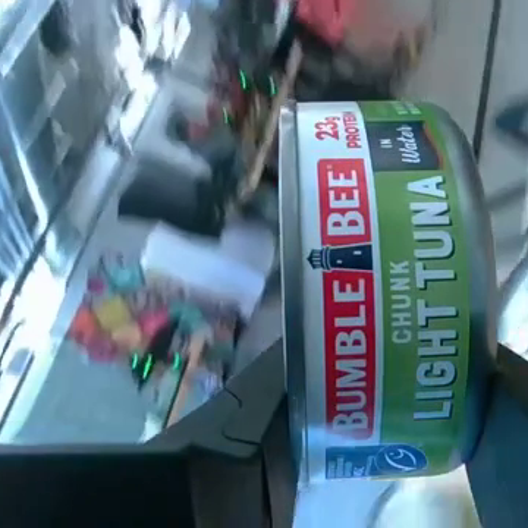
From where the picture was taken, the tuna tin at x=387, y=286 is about 8 centimeters away.
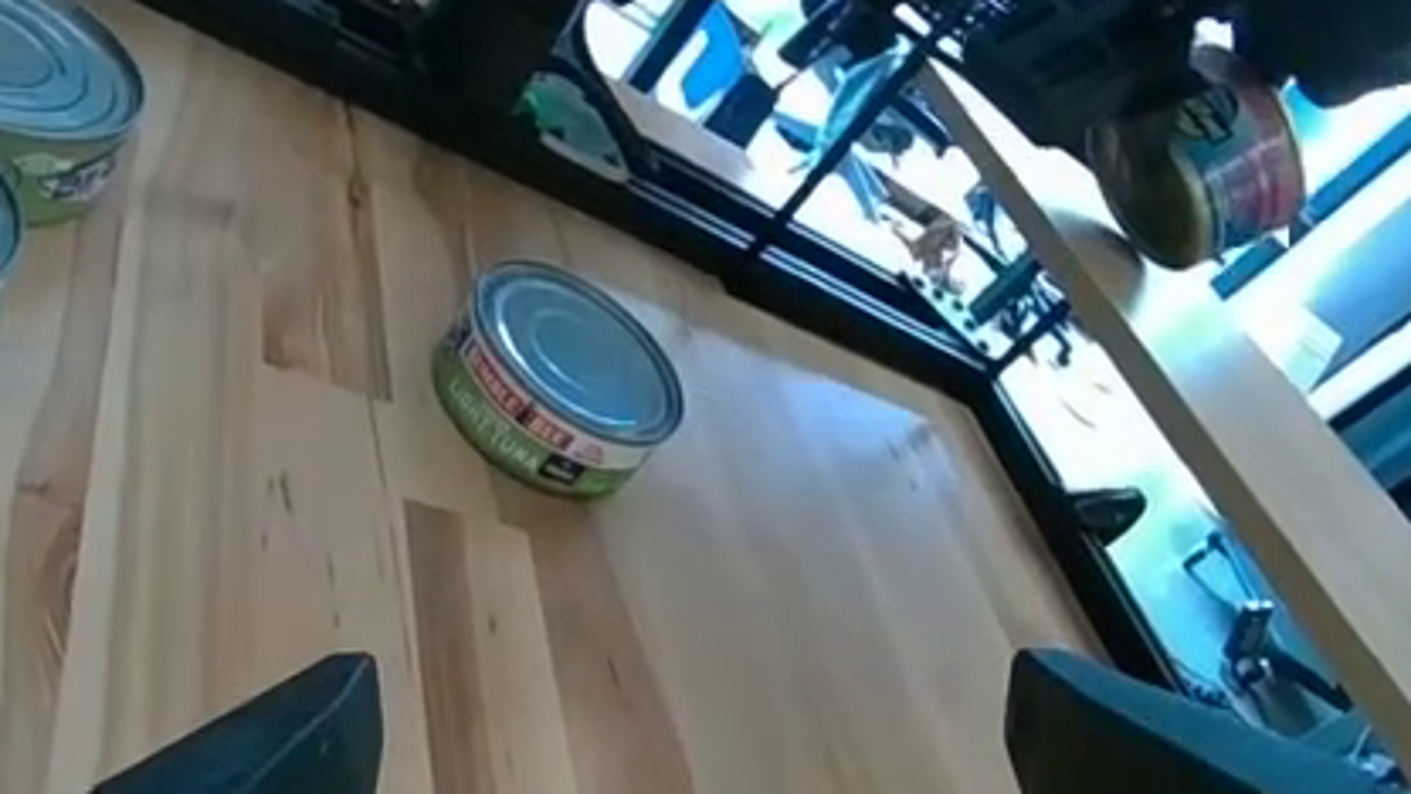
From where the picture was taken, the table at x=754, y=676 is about 38 centimeters away.
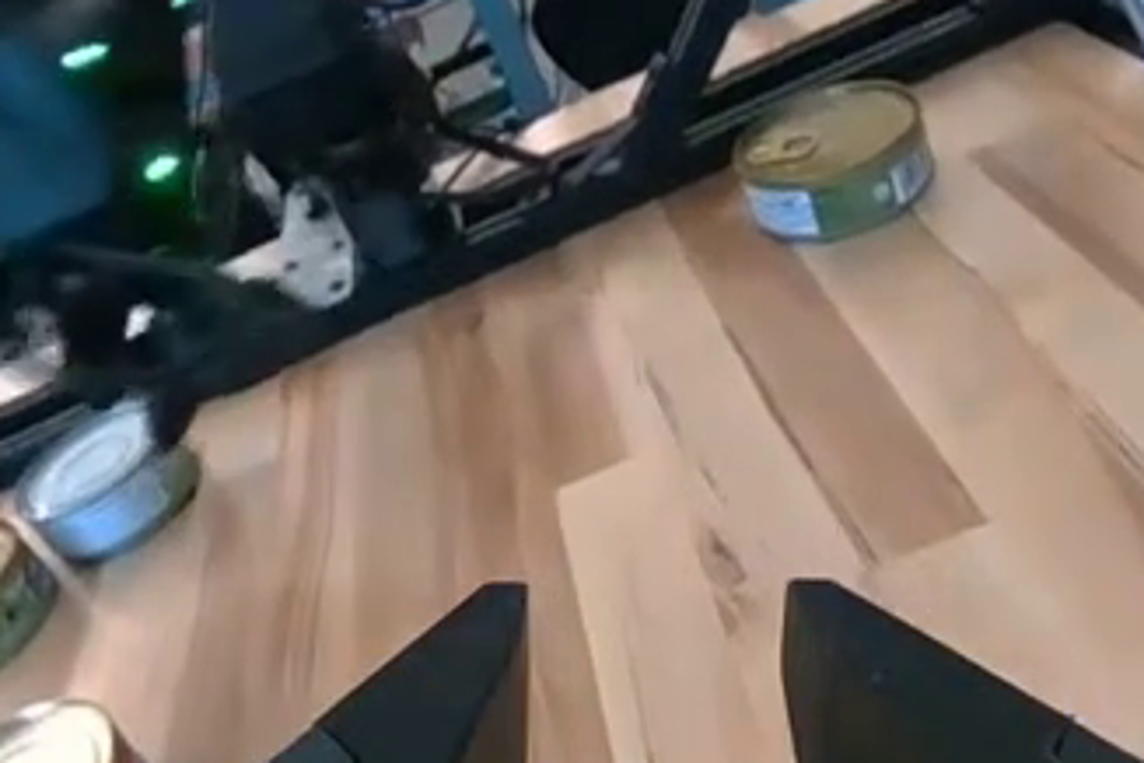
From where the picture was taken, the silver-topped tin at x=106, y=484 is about 53 centimeters away.
